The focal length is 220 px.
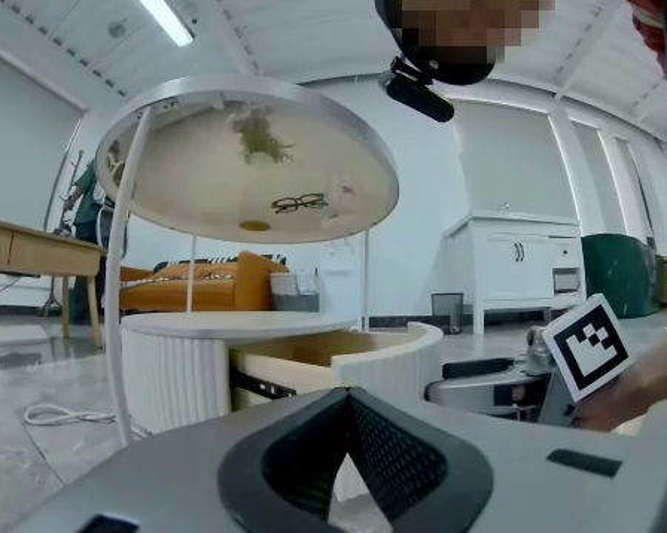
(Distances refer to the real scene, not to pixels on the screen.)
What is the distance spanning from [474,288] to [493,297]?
14.0cm

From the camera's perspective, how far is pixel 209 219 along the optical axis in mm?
541

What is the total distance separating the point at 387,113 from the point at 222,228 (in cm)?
233.1

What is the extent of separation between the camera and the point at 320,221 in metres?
0.584

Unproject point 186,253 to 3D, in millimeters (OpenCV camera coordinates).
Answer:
(-1641, -152, 2278)

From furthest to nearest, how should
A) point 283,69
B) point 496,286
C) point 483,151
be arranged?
1. point 283,69
2. point 483,151
3. point 496,286

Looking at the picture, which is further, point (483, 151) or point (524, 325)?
point (483, 151)

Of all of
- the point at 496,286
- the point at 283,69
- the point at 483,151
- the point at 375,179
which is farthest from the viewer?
the point at 283,69

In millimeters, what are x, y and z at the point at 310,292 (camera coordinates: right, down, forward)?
(-148, 166, 1417)

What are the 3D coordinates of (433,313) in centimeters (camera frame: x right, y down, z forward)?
(69.1, 32.1, 144.0)

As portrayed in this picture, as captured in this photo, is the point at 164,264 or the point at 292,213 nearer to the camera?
the point at 292,213

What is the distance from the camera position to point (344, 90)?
2.265m

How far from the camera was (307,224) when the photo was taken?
1.989ft

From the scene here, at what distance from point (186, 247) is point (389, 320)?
227.5 cm

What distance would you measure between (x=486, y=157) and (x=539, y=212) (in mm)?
797

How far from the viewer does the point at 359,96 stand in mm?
2217

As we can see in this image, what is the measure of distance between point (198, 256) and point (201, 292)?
1.106 metres

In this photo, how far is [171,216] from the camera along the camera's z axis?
488 millimetres

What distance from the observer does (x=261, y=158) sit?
1.032 feet

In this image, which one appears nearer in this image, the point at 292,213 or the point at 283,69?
the point at 292,213

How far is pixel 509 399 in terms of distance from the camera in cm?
14.2

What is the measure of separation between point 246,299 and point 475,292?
1447 mm

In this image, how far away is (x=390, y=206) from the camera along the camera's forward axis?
0.445 m
